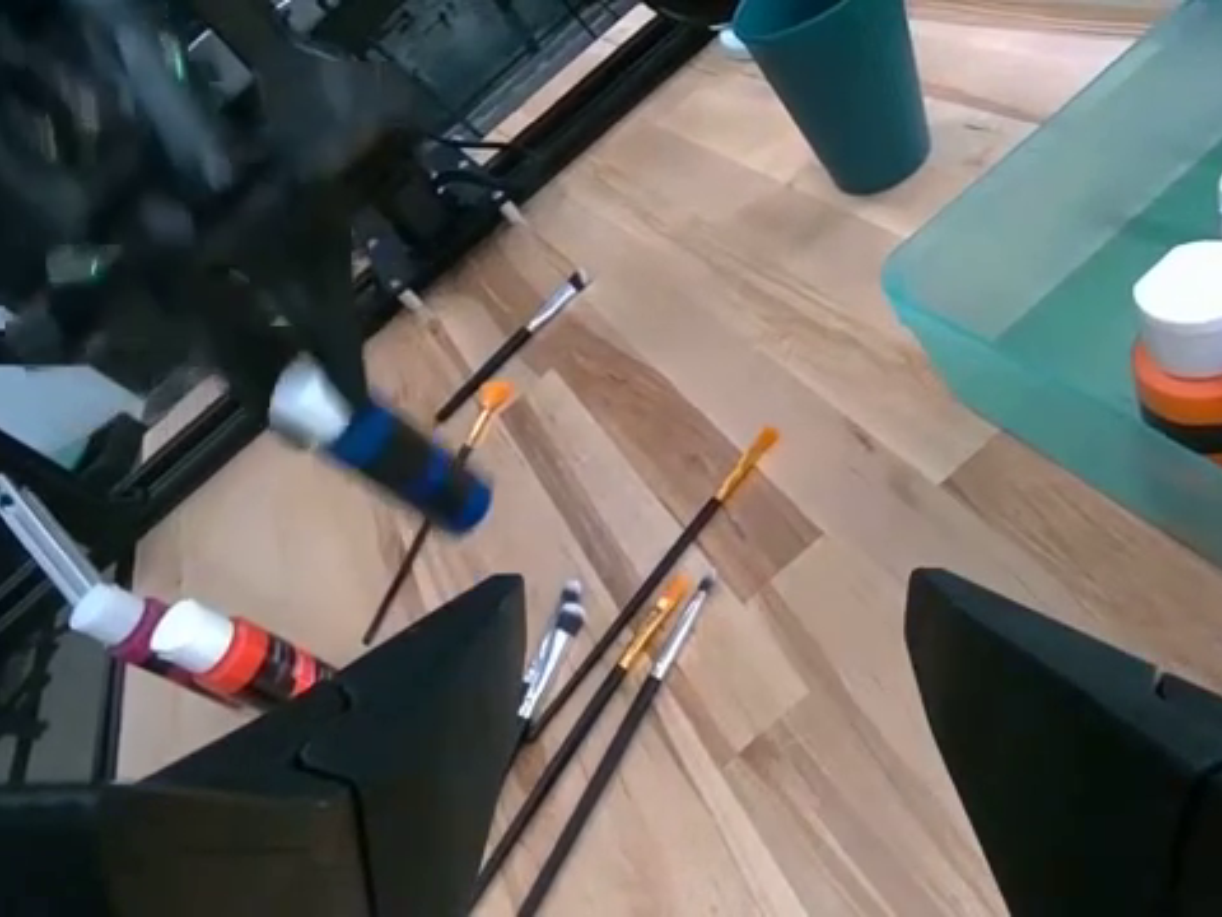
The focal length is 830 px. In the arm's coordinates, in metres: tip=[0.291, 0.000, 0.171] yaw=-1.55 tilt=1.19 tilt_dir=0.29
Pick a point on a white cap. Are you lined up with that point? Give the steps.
White cap: at (1205, 289)
Where the gripper would land if lowered straight down: (1059, 910)
Offset right in the picture ≈ 0.088 m
Offset up in the picture ≈ 0.100 m
Picture right, in the arm's axes = (cos(yaw), sin(yaw)) = (cos(-1.55), sin(-1.55)) = (0.021, -1.000)
Picture up, in the arm's axes = (-sin(yaw), cos(yaw)) = (1.000, 0.021)
Move = offset right × picture right + offset up × picture up = 0.088 × (0.021, -1.000) + 0.100 × (1.000, 0.021) = (0.102, -0.086) m
Target = tip + move = (0.291, 0.000) + (0.102, -0.086) = (0.393, -0.086) m
Length of the move = √(0.102² + (-0.086)²) = 0.133 m
Lined up (within 0.02 m)? 0.133 ≥ 0.02, so no
